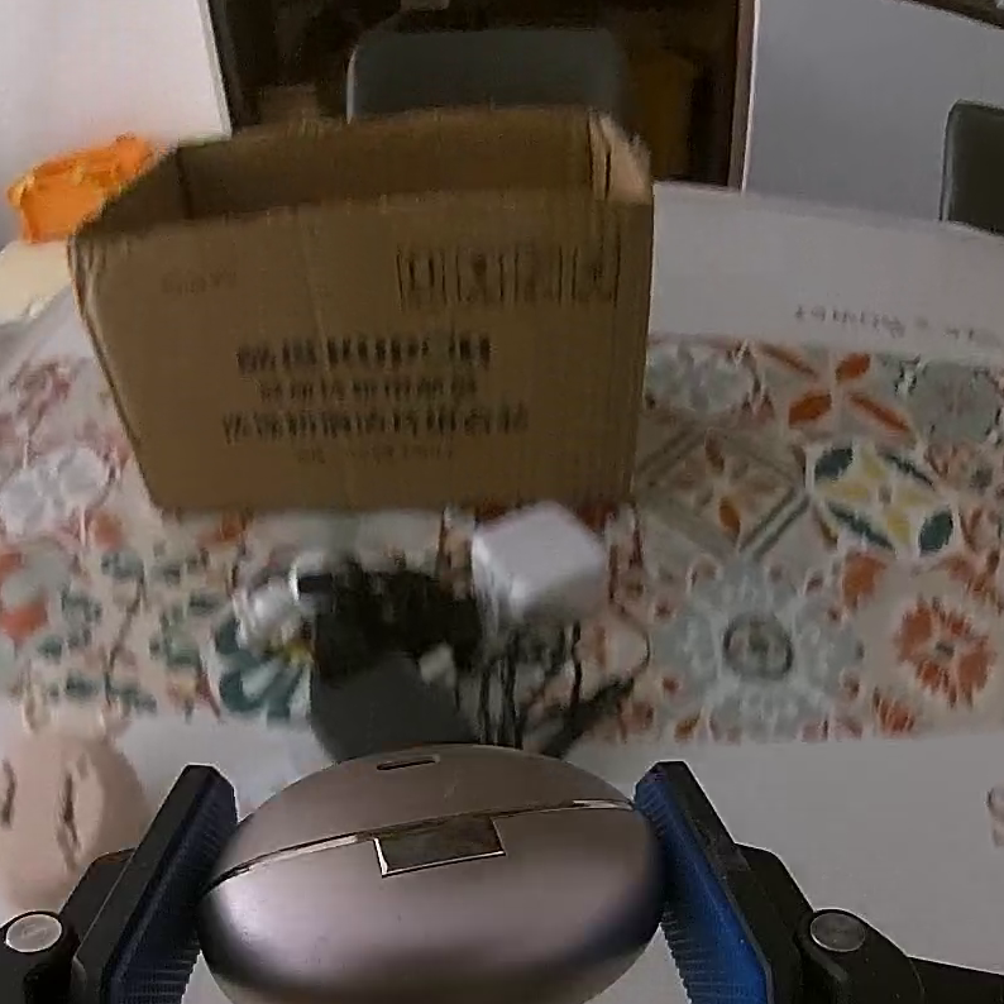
Which is shorter in length in real life, the cardboard box seen at (405, 311) or the white charger? Format: JSON
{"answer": "white charger"}

Image question: is the cardboard box seen at (405, 311) up or down from the white charger? Format: JSON
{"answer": "up"}

